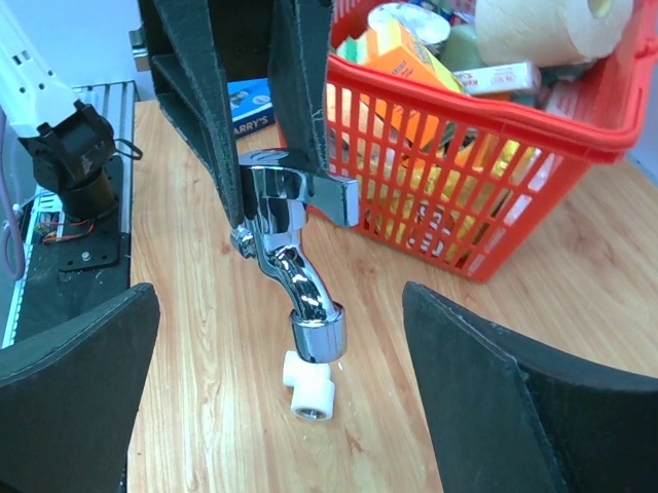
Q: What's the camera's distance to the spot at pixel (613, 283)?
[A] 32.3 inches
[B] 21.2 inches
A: [B] 21.2 inches
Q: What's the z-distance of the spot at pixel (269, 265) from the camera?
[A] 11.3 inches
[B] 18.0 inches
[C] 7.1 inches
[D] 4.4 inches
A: [C] 7.1 inches
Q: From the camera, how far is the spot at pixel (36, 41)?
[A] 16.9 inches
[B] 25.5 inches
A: [B] 25.5 inches
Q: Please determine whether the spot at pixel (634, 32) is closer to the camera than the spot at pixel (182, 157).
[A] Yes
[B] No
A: [A] Yes
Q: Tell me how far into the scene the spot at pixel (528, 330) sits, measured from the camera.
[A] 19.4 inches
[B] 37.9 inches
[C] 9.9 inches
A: [A] 19.4 inches
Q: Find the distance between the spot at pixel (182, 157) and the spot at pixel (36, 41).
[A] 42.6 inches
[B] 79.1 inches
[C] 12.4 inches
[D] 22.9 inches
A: [C] 12.4 inches
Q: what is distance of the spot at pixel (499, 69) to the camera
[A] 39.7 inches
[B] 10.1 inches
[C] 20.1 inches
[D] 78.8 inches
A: [C] 20.1 inches
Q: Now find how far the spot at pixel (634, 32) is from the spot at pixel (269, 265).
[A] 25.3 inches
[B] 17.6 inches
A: [B] 17.6 inches
